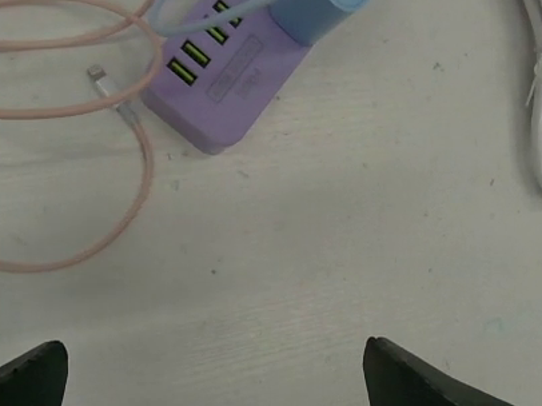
> Which way to the light blue plug at <314, 10> from the tool tip, left or right?
right
> What's the distance from the claw tips to the purple plastic power strip at <214, 110>, in centimeters? Leave out the unit.
11.2
> How far into the scene is the light blue plug at <314, 10>, counting from the camera, in centimeters? Leave out the unit.
19.2
